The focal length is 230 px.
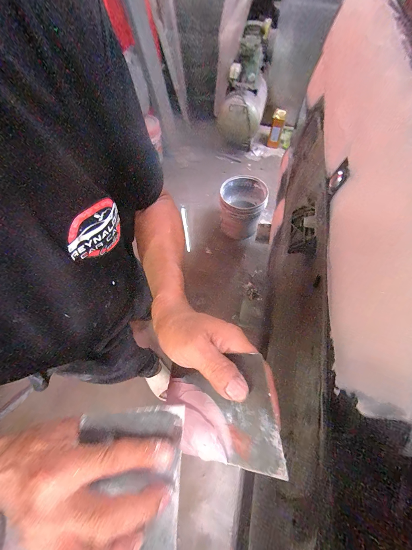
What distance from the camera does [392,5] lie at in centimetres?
32.6

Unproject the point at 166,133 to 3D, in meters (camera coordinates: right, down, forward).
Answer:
(-0.337, -1.190, 1.939)

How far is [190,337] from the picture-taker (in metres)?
0.208

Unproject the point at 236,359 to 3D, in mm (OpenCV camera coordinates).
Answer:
(28, 78, 212)

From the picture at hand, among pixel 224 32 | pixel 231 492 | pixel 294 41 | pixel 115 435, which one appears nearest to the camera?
pixel 115 435

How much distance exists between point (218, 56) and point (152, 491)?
201.6 centimetres

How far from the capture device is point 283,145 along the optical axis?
6.608ft

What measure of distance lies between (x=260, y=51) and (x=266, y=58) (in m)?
0.384

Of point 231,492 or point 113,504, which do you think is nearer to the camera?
point 113,504

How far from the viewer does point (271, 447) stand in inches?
7.06

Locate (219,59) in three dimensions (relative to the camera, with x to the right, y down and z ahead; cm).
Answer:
(8.8, -137.6, 147.1)

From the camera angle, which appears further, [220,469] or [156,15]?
[156,15]

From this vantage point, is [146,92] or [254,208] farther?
[146,92]

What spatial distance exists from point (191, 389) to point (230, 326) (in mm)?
74

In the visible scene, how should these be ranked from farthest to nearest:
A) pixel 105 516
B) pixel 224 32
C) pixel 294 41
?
pixel 294 41
pixel 224 32
pixel 105 516

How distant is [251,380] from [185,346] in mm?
64

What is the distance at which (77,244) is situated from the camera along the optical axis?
9.81 inches

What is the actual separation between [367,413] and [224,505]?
1.107 m

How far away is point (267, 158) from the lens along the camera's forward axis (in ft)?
6.402

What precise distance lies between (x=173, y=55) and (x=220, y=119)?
524mm

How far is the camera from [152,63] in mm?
1707

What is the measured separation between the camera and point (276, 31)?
1595 mm

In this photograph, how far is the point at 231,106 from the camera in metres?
1.643
